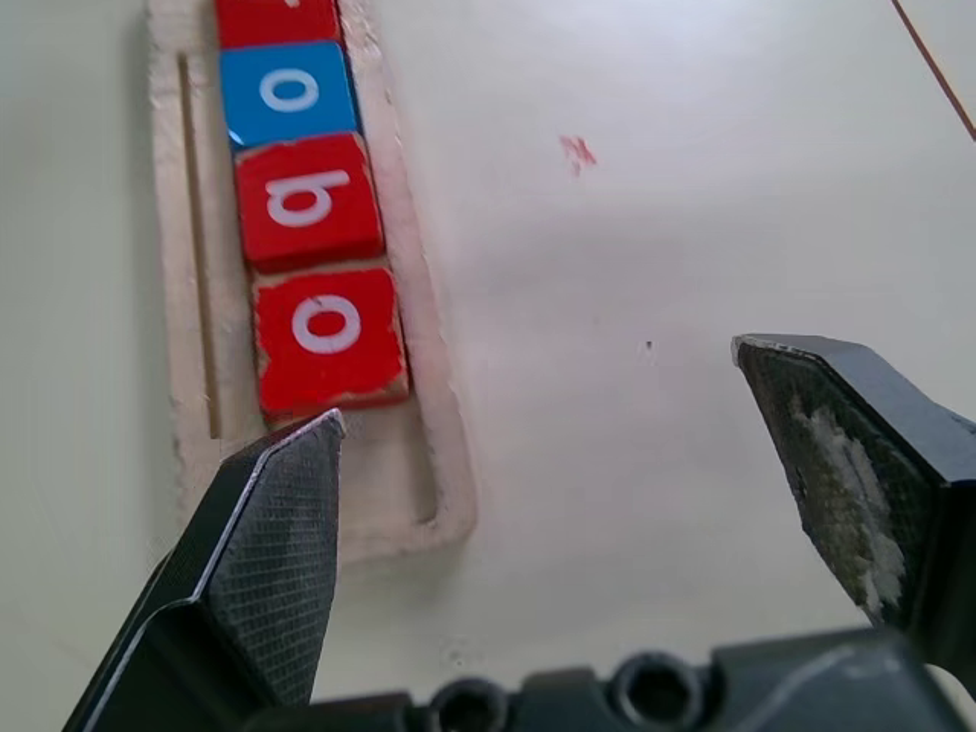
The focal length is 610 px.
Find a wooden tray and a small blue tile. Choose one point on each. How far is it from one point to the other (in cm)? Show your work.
Wooden tray: at (407, 479), depth ~ 12.9 cm
Small blue tile: at (285, 92), depth ~ 14.8 cm
Difference across the image ~ 9.8 cm
Depth difference = 14.8 - 12.9 = 1.9 cm
Straight-line distance = sqrt(difference across the image**2 + depth difference**2) = sqrt(9.8**2 + 1.9**2) = 10.0 cm
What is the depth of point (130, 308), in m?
0.132
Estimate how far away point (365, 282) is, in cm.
13.6
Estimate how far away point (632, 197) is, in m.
0.162
